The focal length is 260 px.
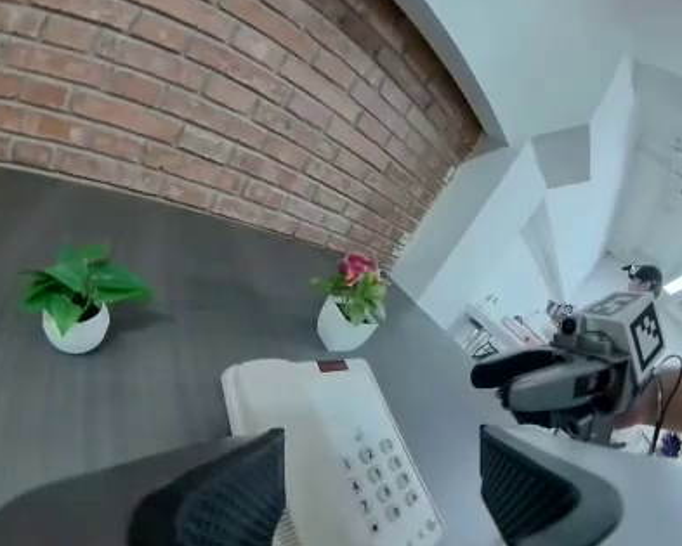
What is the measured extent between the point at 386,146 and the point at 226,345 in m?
0.698

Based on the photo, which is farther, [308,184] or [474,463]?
[308,184]

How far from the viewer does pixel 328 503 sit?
13.4 centimetres

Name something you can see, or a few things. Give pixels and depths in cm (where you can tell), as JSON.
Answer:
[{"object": "phone", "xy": [342, 463], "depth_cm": 17.2}, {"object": "brick wall", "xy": [84, 65]}]

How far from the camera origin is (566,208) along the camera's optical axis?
1.344 meters

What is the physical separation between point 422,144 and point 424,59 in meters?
0.261

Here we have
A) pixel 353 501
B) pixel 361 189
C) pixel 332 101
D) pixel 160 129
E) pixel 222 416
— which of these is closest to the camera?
pixel 353 501

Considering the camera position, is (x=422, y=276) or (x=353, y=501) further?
(x=422, y=276)

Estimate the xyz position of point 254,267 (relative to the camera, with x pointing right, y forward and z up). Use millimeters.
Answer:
(-165, 497, 11)

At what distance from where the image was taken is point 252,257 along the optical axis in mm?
531

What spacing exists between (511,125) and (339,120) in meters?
0.584

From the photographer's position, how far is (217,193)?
60.1 cm

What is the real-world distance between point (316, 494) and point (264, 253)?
1.640 feet

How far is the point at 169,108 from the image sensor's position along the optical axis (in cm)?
45.2

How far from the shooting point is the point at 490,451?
66 millimetres

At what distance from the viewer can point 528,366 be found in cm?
21.2

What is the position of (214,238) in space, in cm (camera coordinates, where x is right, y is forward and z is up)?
(-25.8, 52.0, 7.3)

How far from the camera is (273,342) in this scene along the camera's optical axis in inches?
13.54
